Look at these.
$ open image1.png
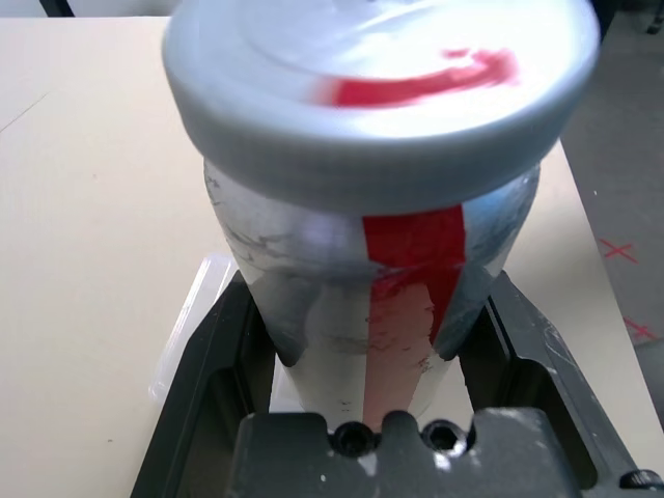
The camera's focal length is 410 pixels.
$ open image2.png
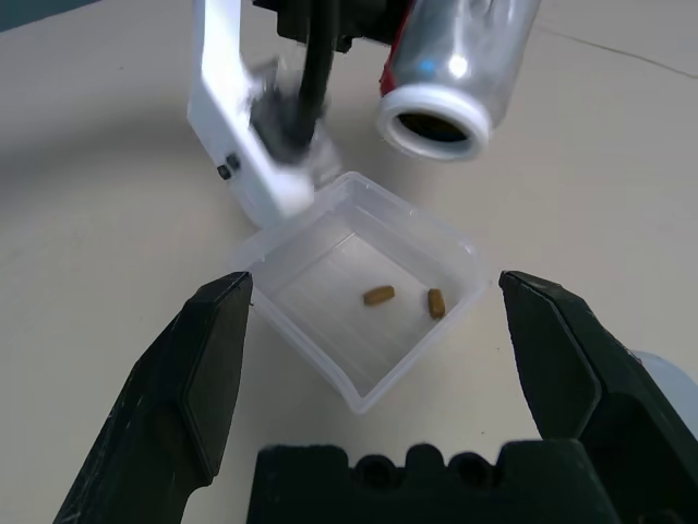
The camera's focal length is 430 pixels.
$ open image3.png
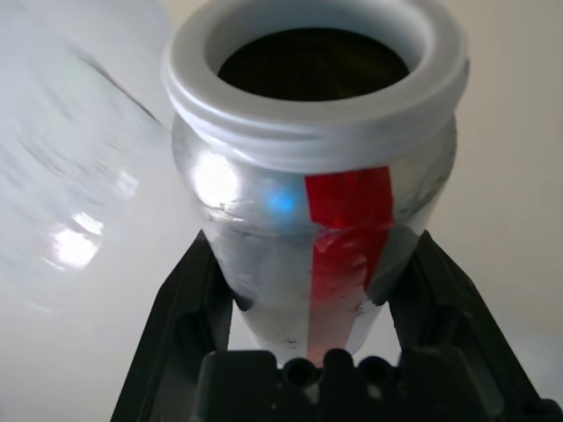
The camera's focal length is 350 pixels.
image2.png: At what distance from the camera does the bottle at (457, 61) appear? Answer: Roughly 15.5 cm
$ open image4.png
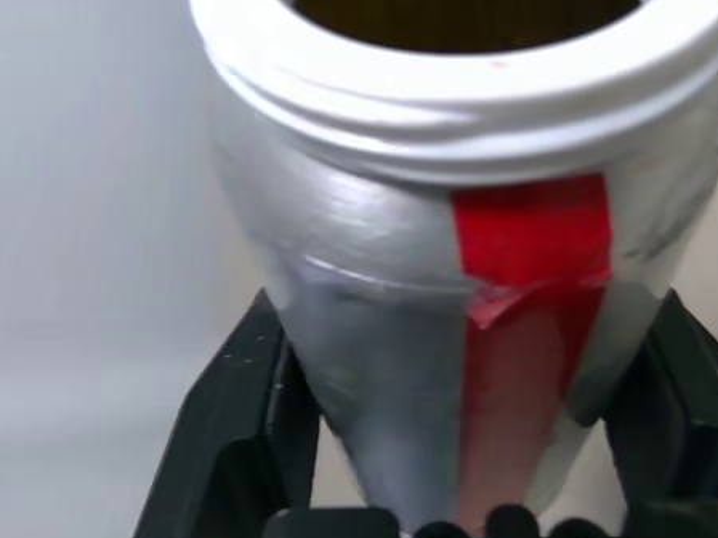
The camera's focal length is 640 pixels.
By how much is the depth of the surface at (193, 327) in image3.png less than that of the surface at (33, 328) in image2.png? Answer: 16.1 cm
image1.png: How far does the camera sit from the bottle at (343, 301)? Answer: Roughly 6.5 cm
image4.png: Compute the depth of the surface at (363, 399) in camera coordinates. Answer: Roughly 7.9 cm
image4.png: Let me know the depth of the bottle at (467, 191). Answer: Roughly 5.2 cm
